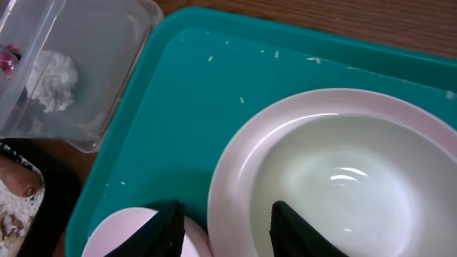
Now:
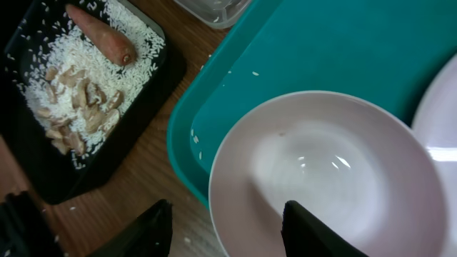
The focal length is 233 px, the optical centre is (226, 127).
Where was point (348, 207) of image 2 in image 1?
out of view
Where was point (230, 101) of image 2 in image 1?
[110, 208]
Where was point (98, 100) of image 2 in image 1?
[15, 228]
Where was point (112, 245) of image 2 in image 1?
on the gripper
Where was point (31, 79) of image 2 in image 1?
out of view
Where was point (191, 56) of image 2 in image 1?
[82, 175]
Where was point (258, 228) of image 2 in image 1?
out of view
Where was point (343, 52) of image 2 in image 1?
[173, 155]
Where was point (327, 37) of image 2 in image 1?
[162, 146]
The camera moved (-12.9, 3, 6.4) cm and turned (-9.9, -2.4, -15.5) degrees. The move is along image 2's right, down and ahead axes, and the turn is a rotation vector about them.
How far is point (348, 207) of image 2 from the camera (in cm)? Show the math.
In image 1: out of view, so can't triangulate
Depth by eye ~ 15.7 cm
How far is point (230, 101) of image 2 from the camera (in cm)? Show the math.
In image 1: (110, 208)
Lens distortion: small
With the camera's turn undone = (110, 208) rotated by (9.9, 2.4, 15.5) degrees = (114, 134)
Shift in x = 114 - 230 = -116 px
Pixels from centre = 114 - 226 = -112 px
Depth = (focal length * move right - pixels from centre * move ahead) / shift = (233 * (-12.9) - (-112) * 6.4) / (-116) = (-3005.7 - (-716.8)) / (-116) = -2288.9 / (-116) = 19.7 cm
